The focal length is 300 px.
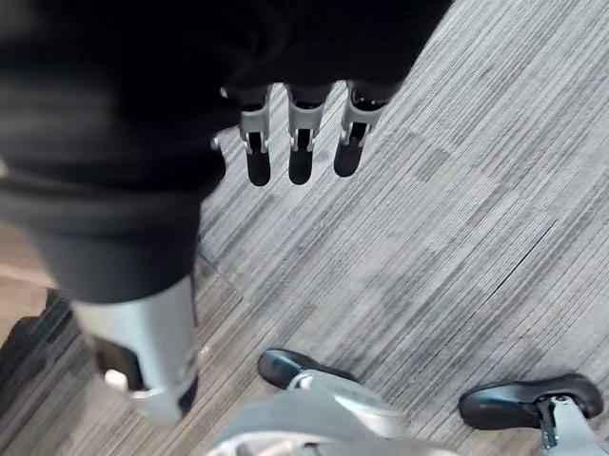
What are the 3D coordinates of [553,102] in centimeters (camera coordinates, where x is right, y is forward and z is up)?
(42.5, 49.5, 23.9)

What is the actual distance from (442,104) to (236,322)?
21.15 inches

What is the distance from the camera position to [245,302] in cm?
56.2

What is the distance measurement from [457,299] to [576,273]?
0.181 metres

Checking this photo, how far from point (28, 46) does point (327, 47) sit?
54 millimetres

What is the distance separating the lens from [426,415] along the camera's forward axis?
498 mm

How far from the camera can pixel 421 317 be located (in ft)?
1.658

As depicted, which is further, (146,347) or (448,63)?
(448,63)

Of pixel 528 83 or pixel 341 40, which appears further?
pixel 528 83

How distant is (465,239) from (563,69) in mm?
332

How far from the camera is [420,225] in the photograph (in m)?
0.513

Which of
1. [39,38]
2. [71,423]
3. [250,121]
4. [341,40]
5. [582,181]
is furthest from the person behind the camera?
[71,423]

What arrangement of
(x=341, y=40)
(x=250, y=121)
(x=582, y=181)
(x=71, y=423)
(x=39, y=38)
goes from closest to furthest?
(x=39, y=38)
(x=341, y=40)
(x=250, y=121)
(x=582, y=181)
(x=71, y=423)

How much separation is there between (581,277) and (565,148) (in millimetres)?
210

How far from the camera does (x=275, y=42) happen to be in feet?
0.199

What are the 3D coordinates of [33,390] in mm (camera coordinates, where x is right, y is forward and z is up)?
(-575, 645, -319)

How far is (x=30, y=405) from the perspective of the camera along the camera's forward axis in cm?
64.8

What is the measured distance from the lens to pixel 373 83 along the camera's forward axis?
85mm

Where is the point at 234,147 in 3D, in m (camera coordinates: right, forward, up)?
(-0.124, 0.583, 0.191)

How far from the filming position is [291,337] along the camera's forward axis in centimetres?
54.2

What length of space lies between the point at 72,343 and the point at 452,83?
887mm

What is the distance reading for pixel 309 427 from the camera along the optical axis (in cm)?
22.2

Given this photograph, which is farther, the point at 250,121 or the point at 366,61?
the point at 250,121
